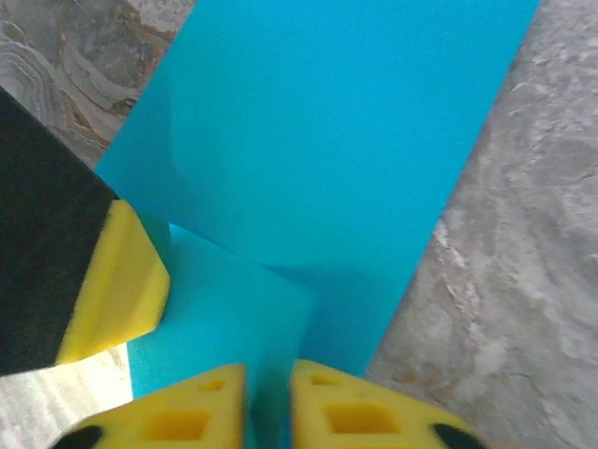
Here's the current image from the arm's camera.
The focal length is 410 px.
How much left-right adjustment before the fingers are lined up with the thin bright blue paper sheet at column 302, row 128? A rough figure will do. right by 10mm
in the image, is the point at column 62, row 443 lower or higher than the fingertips lower
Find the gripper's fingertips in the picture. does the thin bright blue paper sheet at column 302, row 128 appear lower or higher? higher
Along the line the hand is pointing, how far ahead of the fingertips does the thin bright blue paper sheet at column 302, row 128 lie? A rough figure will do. 48mm
